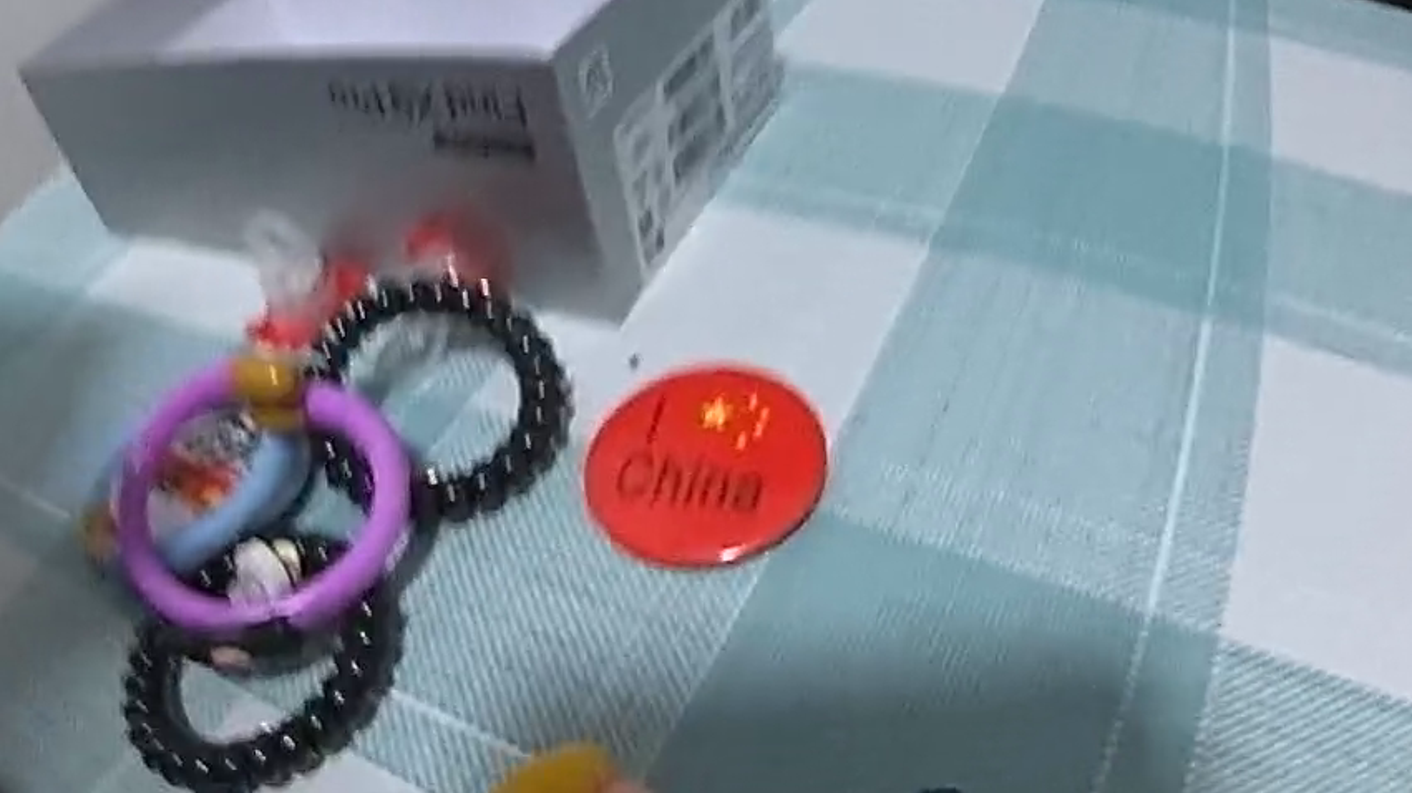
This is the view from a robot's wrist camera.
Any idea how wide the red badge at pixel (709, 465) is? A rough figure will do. about 4 cm
